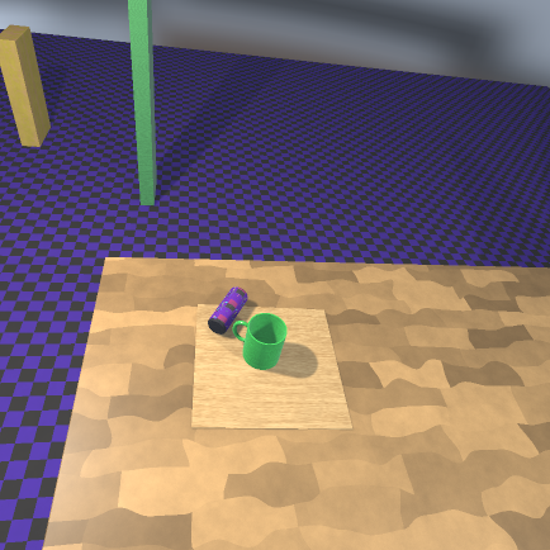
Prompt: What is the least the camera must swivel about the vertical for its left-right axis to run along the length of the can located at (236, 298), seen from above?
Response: 67 deg

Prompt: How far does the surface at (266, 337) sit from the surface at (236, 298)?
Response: 0.127 m

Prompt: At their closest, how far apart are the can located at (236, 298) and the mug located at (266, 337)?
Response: 0.020 m

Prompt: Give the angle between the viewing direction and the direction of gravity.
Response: 46 deg

